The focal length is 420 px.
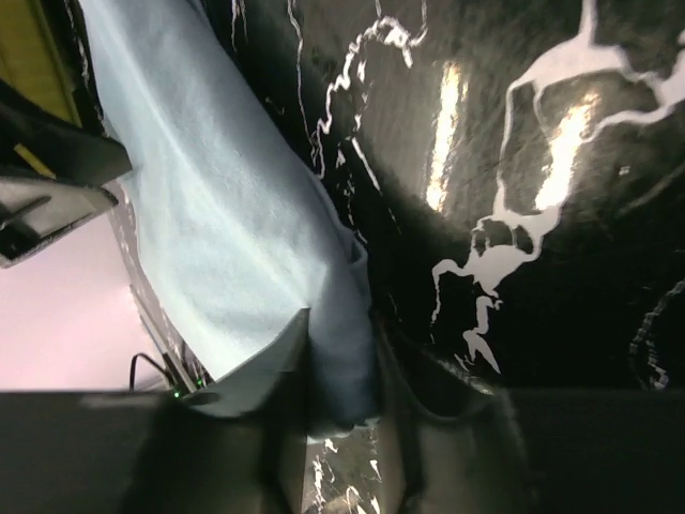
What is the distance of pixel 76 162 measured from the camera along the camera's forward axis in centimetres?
30.5

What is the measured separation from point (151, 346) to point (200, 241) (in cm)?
88.3

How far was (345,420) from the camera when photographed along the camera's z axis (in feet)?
0.407

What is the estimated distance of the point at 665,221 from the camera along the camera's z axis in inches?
2.74

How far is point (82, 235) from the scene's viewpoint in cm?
74.4

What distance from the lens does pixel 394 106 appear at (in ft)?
0.356

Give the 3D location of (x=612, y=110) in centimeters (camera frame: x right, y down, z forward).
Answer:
(4.5, -2.5, 7.0)

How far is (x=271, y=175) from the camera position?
0.474 feet

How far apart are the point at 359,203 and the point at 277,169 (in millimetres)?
32

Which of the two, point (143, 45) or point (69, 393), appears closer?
point (69, 393)

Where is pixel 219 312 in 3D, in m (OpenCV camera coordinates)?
(-0.062, 0.025, 0.204)

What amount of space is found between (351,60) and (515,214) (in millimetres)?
62

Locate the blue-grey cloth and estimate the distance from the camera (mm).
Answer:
[340, 363], 125 mm

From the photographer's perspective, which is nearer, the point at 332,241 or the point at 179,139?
the point at 332,241

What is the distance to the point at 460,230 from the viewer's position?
0.348 ft

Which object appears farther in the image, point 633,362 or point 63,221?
point 63,221

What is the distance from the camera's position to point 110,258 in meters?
0.798
